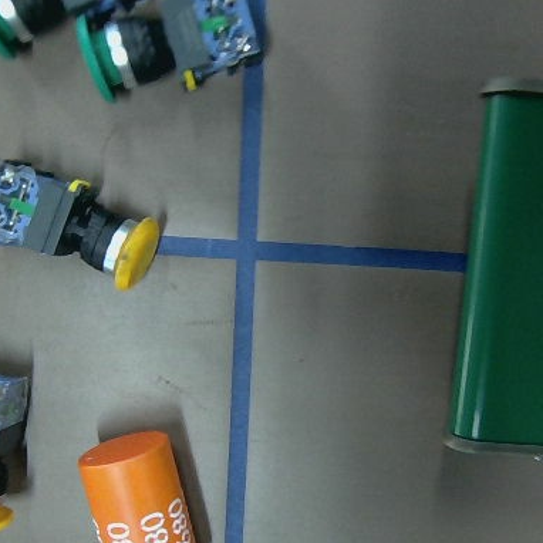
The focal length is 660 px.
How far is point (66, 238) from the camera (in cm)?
31.0
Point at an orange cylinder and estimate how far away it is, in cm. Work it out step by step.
Position in the image: (130, 474)
Endpoints: (96, 531), (186, 507)
Size in the image = sqrt((186 - 96)^2 + (531 - 507)^2) = 93 px
Real size: about 4.4 cm
Distance from the camera = focal length * real size / size in the image = 660 * 4.4 / 93 = 31.2 cm
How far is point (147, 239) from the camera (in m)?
0.31
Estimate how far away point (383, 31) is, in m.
0.32
